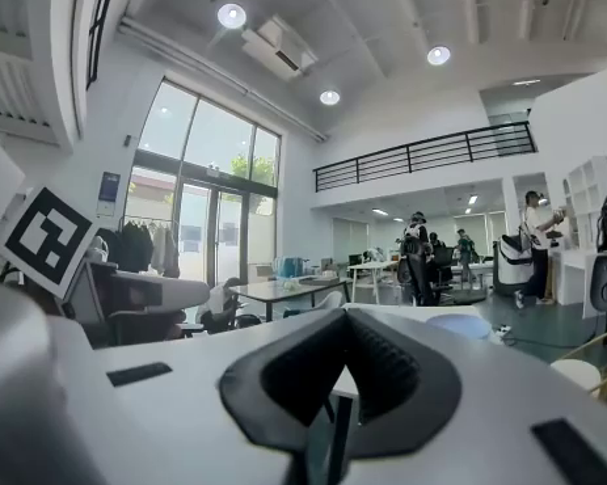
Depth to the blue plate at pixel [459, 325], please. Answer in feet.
2.0 feet

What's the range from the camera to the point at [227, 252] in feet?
14.7 feet

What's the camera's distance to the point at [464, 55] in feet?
8.6 feet

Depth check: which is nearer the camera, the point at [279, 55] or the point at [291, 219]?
The point at [279, 55]

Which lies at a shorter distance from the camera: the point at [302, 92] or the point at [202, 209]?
The point at [202, 209]

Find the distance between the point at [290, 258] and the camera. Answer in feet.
13.7 feet

